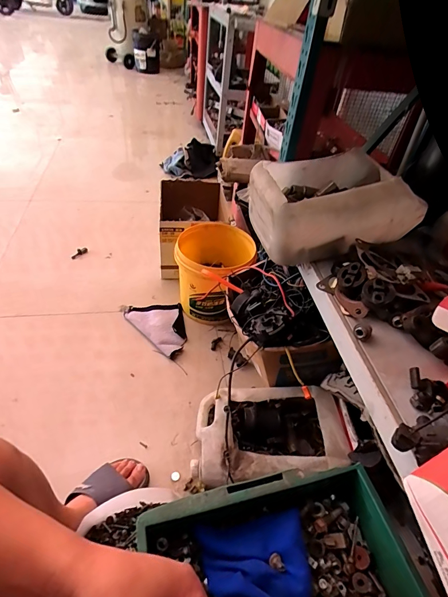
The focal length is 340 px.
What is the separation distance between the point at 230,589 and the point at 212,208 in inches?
49.90

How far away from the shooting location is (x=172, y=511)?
0.50 m

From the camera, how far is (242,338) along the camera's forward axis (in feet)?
2.71

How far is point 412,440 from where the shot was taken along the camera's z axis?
0.41 metres

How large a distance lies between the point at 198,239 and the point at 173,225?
94mm

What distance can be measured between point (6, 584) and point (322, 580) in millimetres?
436

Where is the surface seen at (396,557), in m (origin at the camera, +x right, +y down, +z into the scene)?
(0.242, 0.364, 0.482)

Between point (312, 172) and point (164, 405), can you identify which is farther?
point (164, 405)

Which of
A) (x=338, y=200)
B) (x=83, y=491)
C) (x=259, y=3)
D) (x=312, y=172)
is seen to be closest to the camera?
(x=338, y=200)

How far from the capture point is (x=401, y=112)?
2.583 ft

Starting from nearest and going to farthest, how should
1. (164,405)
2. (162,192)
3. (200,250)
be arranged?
(164,405) → (200,250) → (162,192)

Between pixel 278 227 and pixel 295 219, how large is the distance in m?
0.04

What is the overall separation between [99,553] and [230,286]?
72.9cm

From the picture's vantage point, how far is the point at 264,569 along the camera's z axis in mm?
489

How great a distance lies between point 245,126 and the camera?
4.297 feet

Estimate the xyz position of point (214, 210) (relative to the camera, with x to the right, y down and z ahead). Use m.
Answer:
(-0.041, -0.379, 1.481)

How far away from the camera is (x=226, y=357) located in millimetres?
1075

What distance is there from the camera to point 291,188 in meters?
0.83

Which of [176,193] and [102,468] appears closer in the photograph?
[102,468]

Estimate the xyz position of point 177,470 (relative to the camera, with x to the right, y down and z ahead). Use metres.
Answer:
(-0.110, 0.412, 0.822)

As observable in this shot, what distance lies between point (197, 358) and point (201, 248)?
1.213ft

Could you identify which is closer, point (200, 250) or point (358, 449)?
point (358, 449)

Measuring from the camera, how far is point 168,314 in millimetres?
1160
